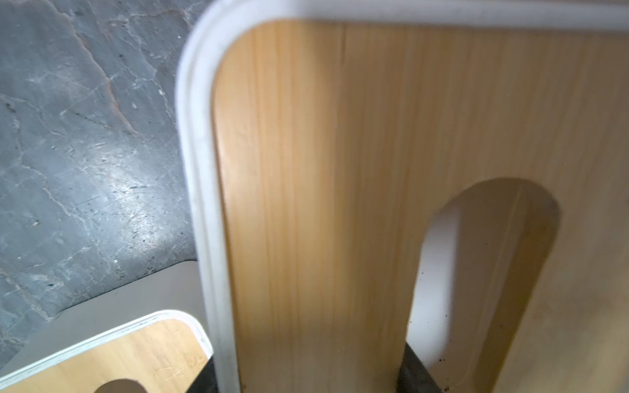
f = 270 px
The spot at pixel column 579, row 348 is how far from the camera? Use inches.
The spot at pixel column 579, row 348 sits about 3.4 in away.
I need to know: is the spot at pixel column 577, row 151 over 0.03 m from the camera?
Yes.
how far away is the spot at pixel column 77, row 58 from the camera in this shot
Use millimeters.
Its depth is about 167 mm.
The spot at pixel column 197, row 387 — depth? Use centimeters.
Its depth is about 6.8 cm.
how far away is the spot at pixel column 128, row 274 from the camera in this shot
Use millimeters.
The camera is 200 mm from the spot at pixel column 128, row 274.
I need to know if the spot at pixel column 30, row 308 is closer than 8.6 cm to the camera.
No.
